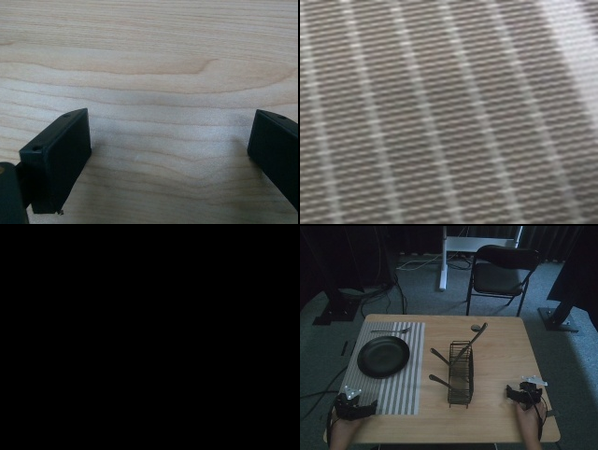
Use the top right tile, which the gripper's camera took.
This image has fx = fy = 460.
Operator: Can you measure the mat at (387, 104) to the spot at (320, 123)? Answer in a sentence.
Robot: The segment joining the mat at (387, 104) and the spot at (320, 123) has a length of 17 millimetres.
Operator: Tell me the distance from the viewpoint to the mat at (387, 104). Tell me briefly.
Robot: The camera depth at the mat at (387, 104) is 111 millimetres.
Operator: Can you tell how far the spot at (440, 138) is from the camera? Use a full sentence.
Robot: The distance from the camera to the spot at (440, 138) comes out to 109 millimetres.
